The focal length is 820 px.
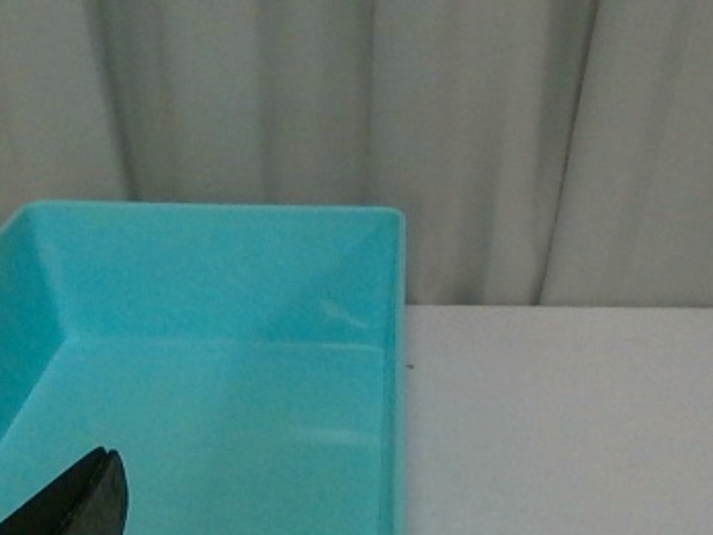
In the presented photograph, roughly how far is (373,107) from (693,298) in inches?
11.11

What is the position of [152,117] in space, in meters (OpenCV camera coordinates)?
(-0.133, -0.098, 0.540)

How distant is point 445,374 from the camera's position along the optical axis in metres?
0.538

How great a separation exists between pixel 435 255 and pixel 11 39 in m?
0.307

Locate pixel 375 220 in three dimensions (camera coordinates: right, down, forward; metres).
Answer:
(0.012, -0.029, 0.509)

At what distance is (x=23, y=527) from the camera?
0.082 m

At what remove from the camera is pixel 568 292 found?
0.603 meters

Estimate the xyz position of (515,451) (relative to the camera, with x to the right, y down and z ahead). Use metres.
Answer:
(0.093, 0.107, 0.473)

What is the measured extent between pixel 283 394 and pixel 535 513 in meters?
0.171

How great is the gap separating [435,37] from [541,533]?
0.953 ft

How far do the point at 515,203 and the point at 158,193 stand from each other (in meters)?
0.245

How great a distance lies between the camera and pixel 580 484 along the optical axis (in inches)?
17.74

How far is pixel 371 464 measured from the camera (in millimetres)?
459

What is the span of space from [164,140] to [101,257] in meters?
0.088

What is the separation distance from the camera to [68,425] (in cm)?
48.7

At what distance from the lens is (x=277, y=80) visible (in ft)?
1.698

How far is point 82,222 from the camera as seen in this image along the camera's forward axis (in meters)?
0.515

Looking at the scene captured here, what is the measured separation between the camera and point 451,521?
425 mm
